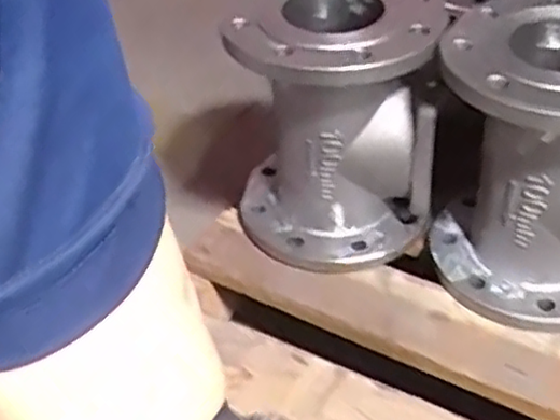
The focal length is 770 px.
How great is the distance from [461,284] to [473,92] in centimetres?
22.6

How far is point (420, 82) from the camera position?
28.06 inches

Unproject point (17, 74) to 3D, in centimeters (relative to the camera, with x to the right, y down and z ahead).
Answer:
(-6.2, -3.2, 18.4)

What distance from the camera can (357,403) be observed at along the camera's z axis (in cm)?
68.1

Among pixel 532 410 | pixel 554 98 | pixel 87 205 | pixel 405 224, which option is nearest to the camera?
pixel 87 205

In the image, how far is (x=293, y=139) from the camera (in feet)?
2.441

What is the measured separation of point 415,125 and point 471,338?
20.9 cm

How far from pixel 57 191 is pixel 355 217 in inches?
24.27

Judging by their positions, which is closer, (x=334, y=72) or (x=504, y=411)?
(x=334, y=72)

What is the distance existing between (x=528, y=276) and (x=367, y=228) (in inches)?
6.75

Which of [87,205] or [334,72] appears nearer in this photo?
[87,205]

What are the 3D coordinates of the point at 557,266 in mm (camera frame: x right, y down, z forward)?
(261, 53, 714)

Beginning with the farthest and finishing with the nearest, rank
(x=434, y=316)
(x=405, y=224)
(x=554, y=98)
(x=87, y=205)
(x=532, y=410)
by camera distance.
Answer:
(x=405, y=224) > (x=434, y=316) > (x=532, y=410) > (x=554, y=98) > (x=87, y=205)

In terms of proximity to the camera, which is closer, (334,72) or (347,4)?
(334,72)

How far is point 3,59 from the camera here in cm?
17.8

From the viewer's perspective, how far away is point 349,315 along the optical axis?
2.444 ft

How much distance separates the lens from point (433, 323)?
72.3 cm

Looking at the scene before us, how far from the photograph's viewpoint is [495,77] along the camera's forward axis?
1.938 ft

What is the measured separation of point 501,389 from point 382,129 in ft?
0.878

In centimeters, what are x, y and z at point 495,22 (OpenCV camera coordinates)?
(18.1, -15.8, 64.0)

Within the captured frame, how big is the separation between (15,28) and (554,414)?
1.990 ft

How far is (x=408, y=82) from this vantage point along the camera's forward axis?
0.718m

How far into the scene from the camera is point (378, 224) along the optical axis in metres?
0.811
